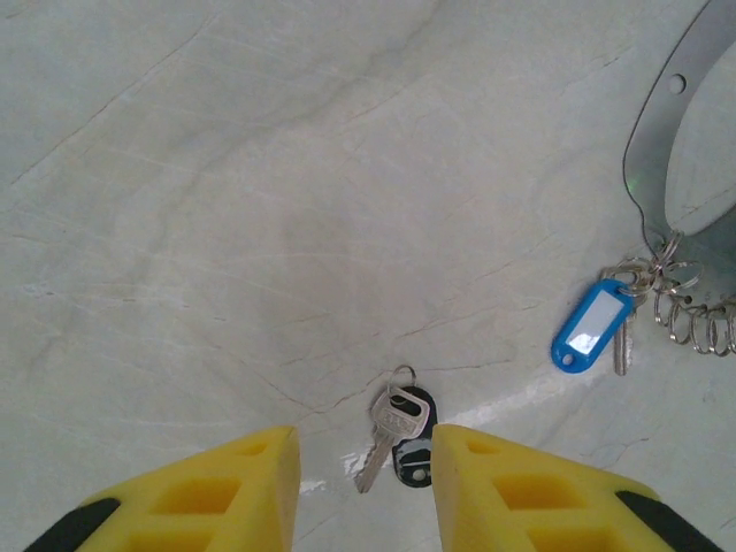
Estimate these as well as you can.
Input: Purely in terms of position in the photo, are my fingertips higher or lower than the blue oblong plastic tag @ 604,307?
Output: lower
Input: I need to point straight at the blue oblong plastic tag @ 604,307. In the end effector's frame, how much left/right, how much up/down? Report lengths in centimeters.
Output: right by 11.3, then down by 3.2
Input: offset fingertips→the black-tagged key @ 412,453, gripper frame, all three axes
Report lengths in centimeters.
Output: right by 2.3, then down by 9.2, then forward by 8.3
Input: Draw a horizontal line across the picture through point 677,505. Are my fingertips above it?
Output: yes
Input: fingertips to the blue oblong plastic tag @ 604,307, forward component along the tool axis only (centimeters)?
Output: 11.4
